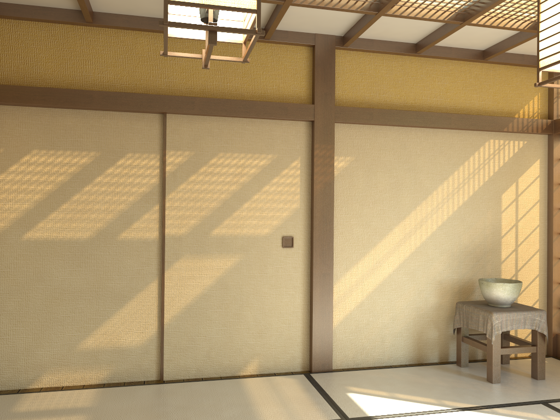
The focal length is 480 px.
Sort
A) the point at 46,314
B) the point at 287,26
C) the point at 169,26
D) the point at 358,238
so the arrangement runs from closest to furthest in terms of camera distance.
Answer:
1. the point at 169,26
2. the point at 46,314
3. the point at 287,26
4. the point at 358,238

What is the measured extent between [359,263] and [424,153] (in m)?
1.22

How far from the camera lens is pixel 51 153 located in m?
3.88

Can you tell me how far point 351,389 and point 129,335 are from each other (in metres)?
1.86

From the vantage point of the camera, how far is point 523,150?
4.86 m

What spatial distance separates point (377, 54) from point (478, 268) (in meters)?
2.28

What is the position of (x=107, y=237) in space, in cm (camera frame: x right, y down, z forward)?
(-141, 23, 398)

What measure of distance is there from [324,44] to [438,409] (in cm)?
310

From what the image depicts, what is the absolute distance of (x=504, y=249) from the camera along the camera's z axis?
4801 mm

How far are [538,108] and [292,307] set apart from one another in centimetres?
320

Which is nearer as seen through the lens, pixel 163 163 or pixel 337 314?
pixel 163 163

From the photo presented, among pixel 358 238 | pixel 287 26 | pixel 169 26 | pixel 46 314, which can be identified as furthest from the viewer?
pixel 358 238

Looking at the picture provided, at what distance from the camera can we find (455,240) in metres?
4.68

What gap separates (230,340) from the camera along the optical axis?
418 centimetres

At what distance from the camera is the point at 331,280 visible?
14.1 feet

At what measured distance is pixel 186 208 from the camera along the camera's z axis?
4.10 meters

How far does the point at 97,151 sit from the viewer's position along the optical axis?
3.96m

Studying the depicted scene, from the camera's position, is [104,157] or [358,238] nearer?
[104,157]

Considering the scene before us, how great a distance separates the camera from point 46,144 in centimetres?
388

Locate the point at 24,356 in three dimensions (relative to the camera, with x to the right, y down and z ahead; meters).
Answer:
(-2.02, 1.16, 3.83)

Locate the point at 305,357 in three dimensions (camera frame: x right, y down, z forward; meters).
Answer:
(0.23, 1.32, 4.33)

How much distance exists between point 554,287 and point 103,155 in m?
4.45
